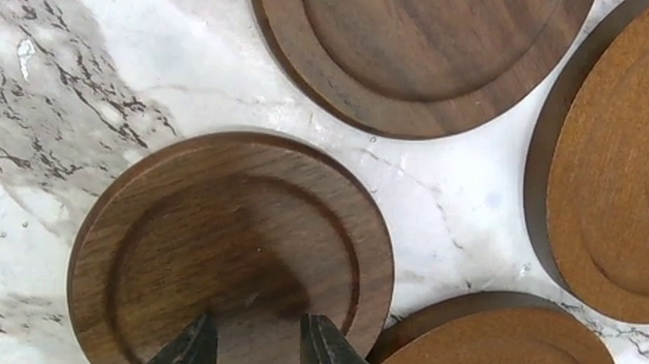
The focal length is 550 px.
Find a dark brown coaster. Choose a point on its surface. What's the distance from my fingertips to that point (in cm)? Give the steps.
Where the fingertips would meet: at (258, 322), depth ≈ 14.9 cm
Dark brown coaster: at (625, 176), depth ≈ 15.9 cm
Ahead = object depth - fingertip depth = 15.9 - 14.9 = 1.0 cm
Right of the fingertips ≈ 10.7 cm
Down from the fingertips ≈ -4.1 cm
Total distance = sqrt(ahead^2 + right^2 + down^2) = sqrt(1.0^2 + 10.7^2 + (-4.1)^2) = 11.5 cm
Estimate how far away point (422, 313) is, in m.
0.17
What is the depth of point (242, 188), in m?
0.14
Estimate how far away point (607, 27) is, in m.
0.14
